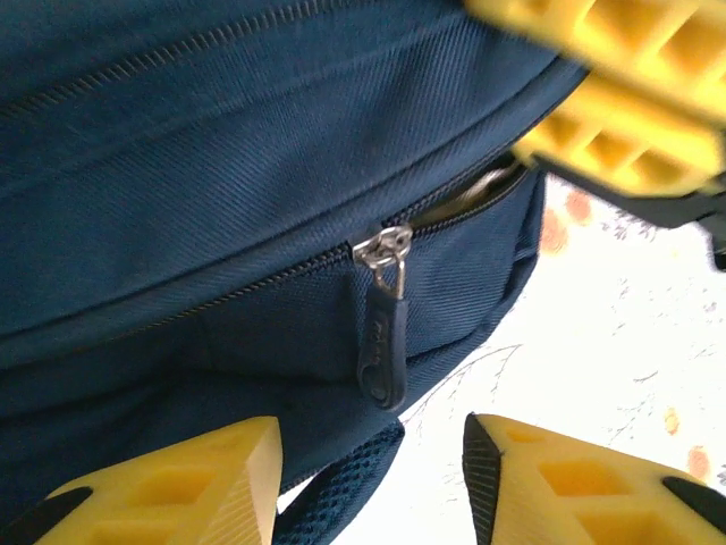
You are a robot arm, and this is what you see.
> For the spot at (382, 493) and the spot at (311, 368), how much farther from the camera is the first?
Compared with the spot at (311, 368), the spot at (382, 493) is farther from the lens by 3.9 inches.
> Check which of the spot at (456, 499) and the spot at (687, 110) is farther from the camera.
Of the spot at (456, 499) and the spot at (687, 110), the one farther from the camera is the spot at (456, 499).
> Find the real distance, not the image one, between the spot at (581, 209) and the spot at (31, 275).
Straight-line distance, the spot at (581, 209) to the spot at (31, 275): 13.0 inches.
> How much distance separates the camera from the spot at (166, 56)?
From where the picture was taken, the spot at (166, 56) is about 3.0 inches away.
